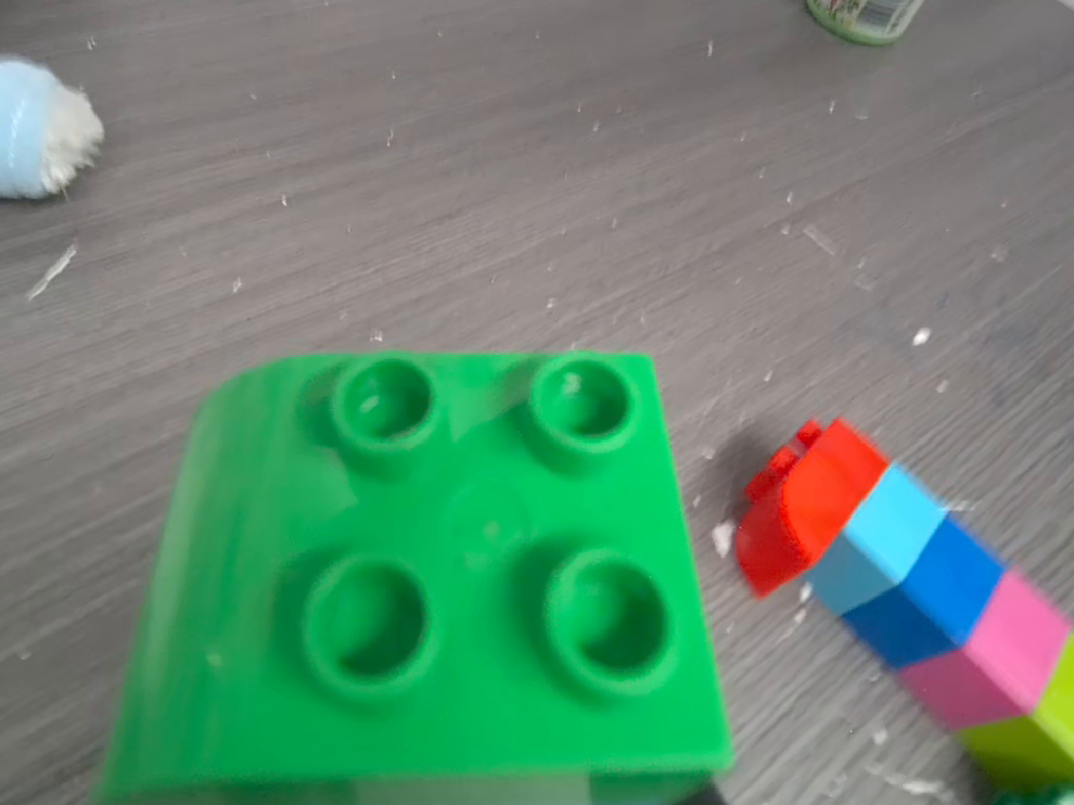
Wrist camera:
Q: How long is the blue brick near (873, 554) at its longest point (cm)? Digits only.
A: 4.3
